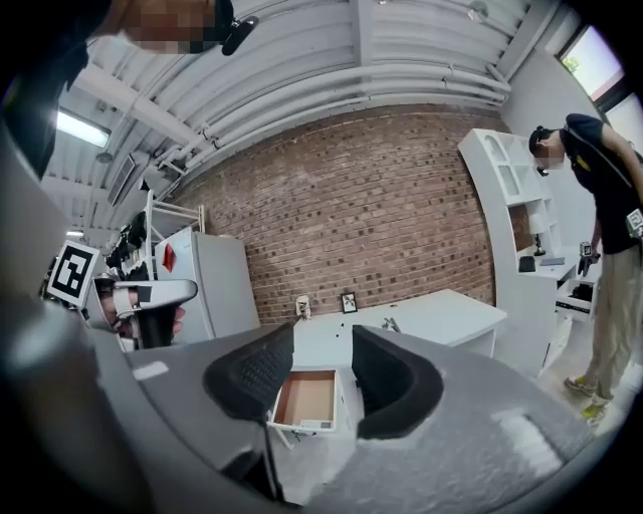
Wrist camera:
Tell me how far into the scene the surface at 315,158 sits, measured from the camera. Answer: 1185 mm.
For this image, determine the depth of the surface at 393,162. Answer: 1063 mm.
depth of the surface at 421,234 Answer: 1025 mm.
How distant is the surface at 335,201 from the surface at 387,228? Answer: 454 mm.
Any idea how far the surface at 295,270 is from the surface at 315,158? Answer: 978 mm.
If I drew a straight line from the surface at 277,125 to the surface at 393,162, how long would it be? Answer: 1064 mm.
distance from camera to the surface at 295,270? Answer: 1208 mm.
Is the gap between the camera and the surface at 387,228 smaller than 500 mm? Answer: No.
